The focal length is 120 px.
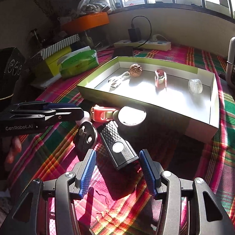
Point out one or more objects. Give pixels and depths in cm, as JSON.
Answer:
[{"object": "disc", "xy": [85, 137], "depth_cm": 14.6}, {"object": "round white button", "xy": [118, 147], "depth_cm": 12.1}]

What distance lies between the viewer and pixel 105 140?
131 millimetres

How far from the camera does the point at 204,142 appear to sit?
117 mm

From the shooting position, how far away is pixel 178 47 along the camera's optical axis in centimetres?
37.8

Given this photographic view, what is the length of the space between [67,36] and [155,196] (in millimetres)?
729

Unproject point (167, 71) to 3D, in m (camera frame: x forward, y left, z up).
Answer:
(0.226, -0.110, 0.105)

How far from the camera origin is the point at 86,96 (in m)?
0.218

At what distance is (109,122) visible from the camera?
0.476 ft

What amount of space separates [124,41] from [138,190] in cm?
58.2

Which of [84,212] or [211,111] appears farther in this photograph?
[211,111]

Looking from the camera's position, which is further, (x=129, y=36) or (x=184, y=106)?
(x=129, y=36)

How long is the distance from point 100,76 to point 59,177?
234 mm

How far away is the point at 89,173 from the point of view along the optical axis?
0.286ft

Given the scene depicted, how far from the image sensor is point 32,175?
140 millimetres

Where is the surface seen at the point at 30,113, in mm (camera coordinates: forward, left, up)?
(111, 105, 6)

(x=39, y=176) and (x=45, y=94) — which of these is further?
(x=45, y=94)

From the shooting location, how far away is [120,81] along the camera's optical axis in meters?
0.247

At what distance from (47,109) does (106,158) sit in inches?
4.88
